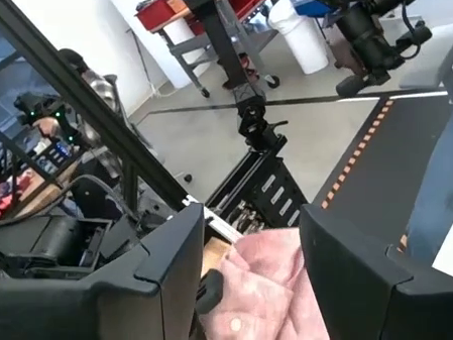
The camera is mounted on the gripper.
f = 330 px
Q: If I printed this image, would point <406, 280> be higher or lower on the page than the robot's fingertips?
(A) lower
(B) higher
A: A
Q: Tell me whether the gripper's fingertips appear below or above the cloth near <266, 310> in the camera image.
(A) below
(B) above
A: B
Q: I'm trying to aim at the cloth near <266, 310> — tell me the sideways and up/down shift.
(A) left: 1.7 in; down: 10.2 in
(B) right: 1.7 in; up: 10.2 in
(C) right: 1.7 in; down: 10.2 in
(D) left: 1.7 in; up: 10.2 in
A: C
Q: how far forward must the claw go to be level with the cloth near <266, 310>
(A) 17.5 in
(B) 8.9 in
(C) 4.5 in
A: B
